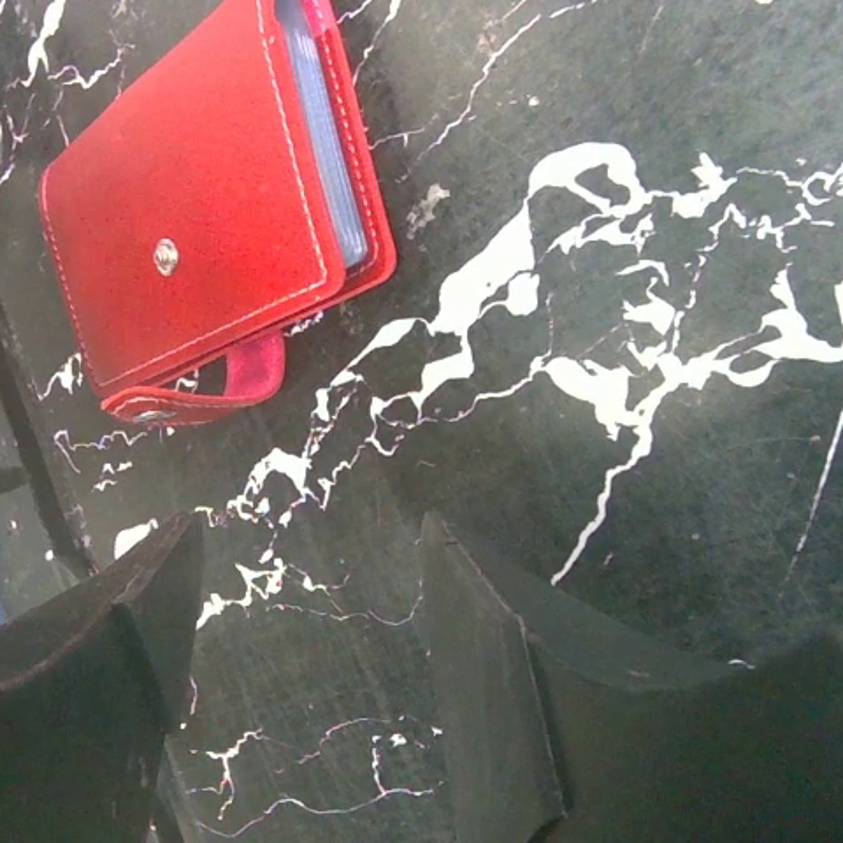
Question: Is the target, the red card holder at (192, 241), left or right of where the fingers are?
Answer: The lateral correction needed for the red card holder at (192, 241) is to the left.

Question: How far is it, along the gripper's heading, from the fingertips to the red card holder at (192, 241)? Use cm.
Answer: The fingertips would come level with the red card holder at (192, 241) after a forward move of 7.0 cm.

